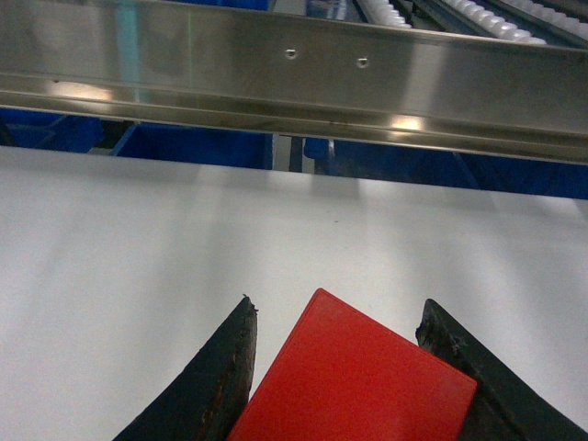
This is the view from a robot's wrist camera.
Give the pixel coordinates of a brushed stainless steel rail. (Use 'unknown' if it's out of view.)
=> column 294, row 74
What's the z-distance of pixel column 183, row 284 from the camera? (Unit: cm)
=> about 33.3 centimetres
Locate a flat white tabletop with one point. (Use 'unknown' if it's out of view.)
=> column 139, row 249
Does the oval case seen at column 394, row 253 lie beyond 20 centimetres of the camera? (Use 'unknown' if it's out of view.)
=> unknown
